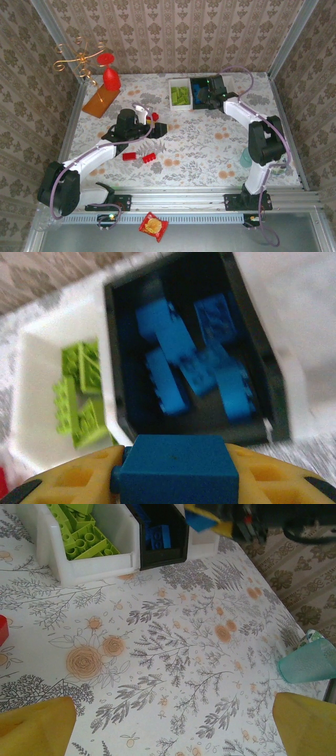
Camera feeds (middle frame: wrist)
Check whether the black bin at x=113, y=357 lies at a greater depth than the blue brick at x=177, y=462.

yes

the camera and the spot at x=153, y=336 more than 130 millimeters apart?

yes

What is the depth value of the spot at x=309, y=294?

approx. 20.4 centimeters

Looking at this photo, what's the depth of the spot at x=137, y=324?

approx. 21.7 centimeters

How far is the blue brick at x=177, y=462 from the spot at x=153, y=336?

approx. 17.0 centimeters

